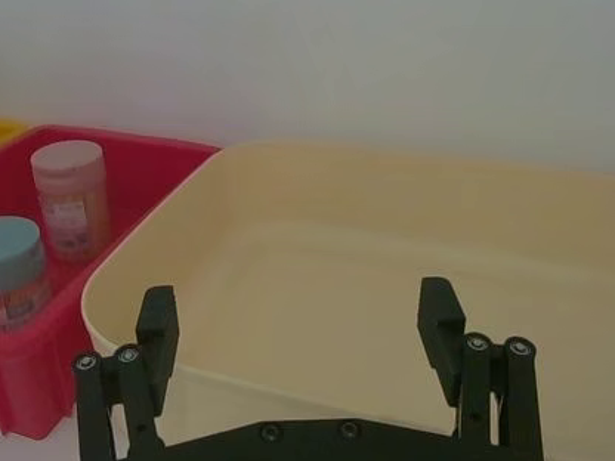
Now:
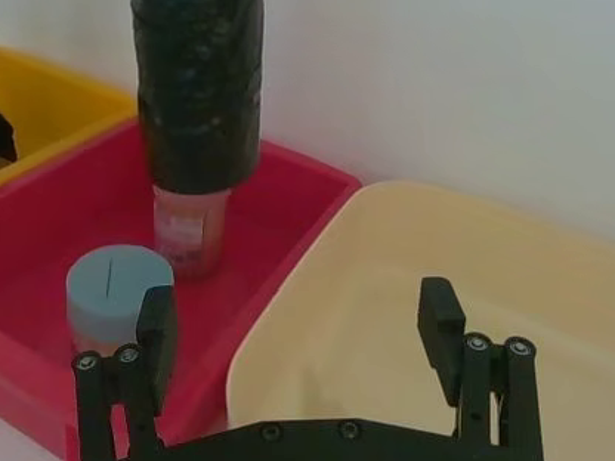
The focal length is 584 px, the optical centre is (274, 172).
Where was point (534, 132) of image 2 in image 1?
[354, 77]
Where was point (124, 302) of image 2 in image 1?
out of view
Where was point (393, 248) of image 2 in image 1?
[264, 204]
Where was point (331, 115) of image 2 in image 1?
[192, 103]
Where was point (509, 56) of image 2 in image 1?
[316, 18]
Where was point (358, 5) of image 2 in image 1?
[188, 1]
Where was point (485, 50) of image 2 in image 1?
[297, 17]
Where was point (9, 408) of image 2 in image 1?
out of view
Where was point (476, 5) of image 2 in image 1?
out of view
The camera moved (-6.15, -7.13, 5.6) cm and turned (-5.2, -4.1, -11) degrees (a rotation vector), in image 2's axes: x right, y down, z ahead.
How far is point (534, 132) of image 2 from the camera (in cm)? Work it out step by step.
Same point in image 1: (354, 77)
Lens distortion: small
Corrected for the turn = (354, 77) rotated by (5.2, 4.1, 11) degrees = (421, 42)
Shift in x = 421 - 534 = -113 px
Pixels from centre = 421 - 274 = 147 px
Depth = (focal length * move right - pixels from centre * move ahead) / shift = (584 * (-6.15) - 147 * 5.6) / (-113) = (-3591.6 - 823.2) / (-113) = -4414.8 / (-113) = 39.1 cm
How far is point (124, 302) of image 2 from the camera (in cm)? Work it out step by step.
Same point in image 1: out of view, so can't triangulate
Estimated depth: about 26.6 cm
